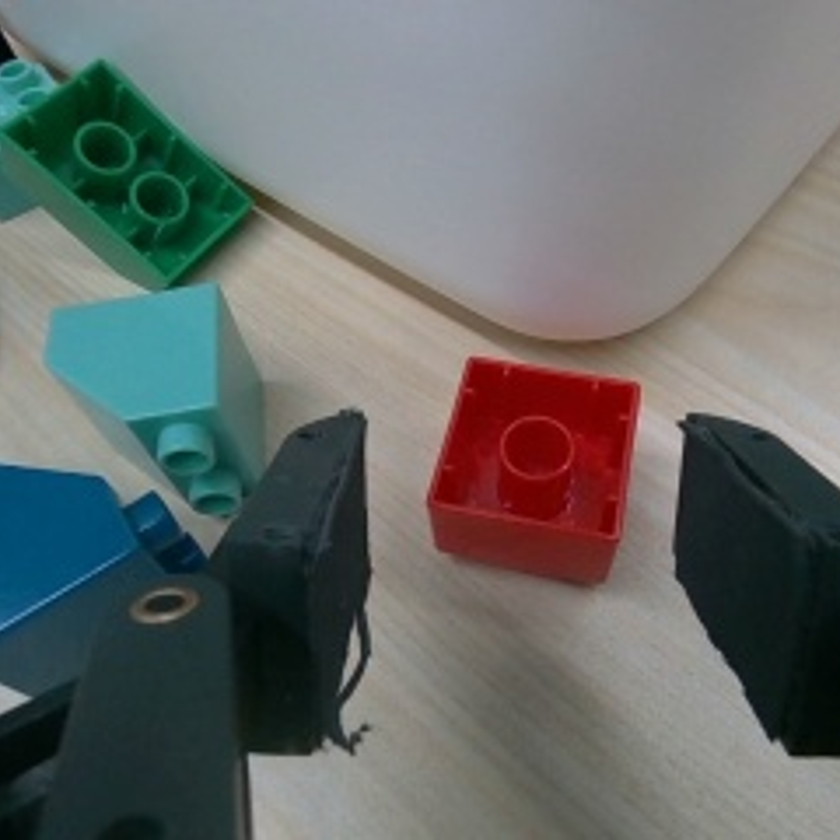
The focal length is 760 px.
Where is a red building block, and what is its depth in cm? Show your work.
Pixel: (526, 495)
Endpoints: (515, 568), (549, 368)
Apparent size = √((549 - 515)² + (568 - 368)²) = 203 px
Physical size ≈ 3.6 cm
Distance from the camera = focal length × physical size / apparent size = 760 × 3.6 / 203 = 13.5 cm
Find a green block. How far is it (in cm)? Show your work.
Pixel: (99, 159)
Endpoints: (70, 227), (169, 123)
Apparent size = √((169 - 70)² + (227 - 123)²) = 144 px
Physical size ≈ 3.5 cm
Distance from the camera = focal length × physical size / apparent size = 760 × 3.5 / 144 = 18.5 cm
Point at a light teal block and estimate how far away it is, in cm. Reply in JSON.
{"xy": [145, 355], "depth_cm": 13.4}
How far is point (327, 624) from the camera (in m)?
0.076
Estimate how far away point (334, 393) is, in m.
0.165
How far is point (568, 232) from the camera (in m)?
0.131
